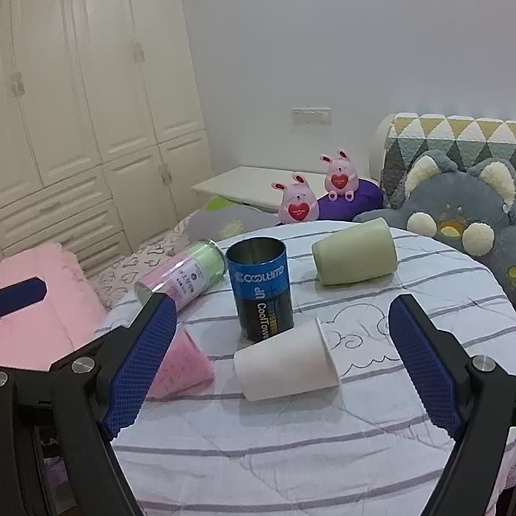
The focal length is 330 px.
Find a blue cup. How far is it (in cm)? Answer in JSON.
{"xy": [258, 269], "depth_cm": 32.3}
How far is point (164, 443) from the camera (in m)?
0.239
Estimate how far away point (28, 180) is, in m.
1.451
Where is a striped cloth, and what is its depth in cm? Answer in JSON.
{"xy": [350, 462], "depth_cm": 20.4}
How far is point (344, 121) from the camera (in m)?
1.451
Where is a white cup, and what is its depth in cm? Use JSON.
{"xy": [293, 361], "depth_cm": 25.5}
